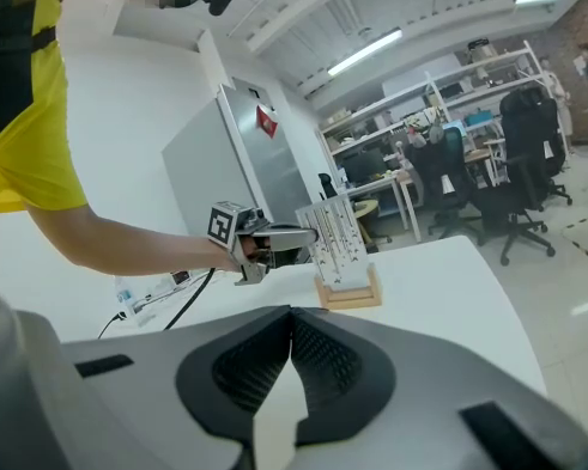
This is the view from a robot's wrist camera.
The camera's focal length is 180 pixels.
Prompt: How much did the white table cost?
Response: Can't tell from the photo.

Prompt: How far away from the viewer does the point @ (335, 232) sit (metres)? No need to be exact. Number only.
Response: 0.28

Prompt: So is the small wooden holder @ (347, 293) further from the camera than 0.5 m, would you say?
Response: no

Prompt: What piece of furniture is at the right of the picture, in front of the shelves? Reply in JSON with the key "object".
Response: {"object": "black office chair"}

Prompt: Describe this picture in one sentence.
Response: A person in a yellow top reaches over a white table with a hand-held gripper towards a pale panel standing in a wooden base, with office chairs, desks and shelves in the background.

